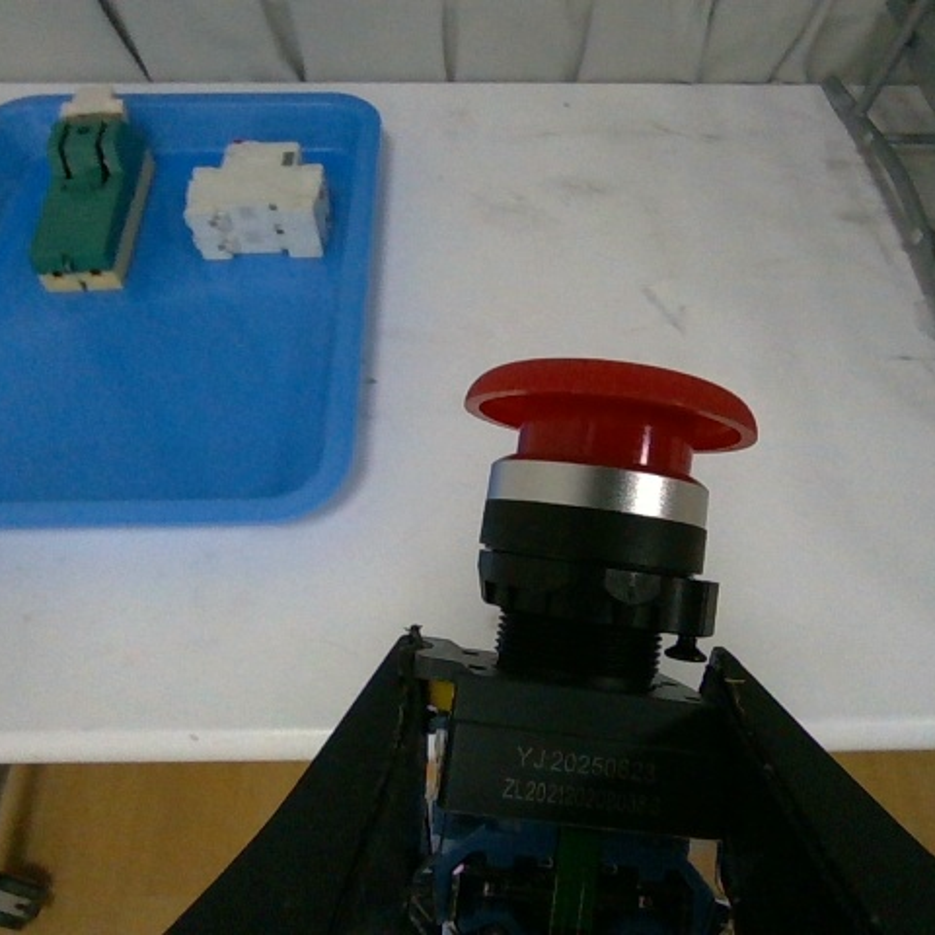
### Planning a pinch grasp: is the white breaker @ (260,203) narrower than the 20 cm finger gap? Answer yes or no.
yes

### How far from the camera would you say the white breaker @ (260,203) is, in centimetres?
45.4 cm

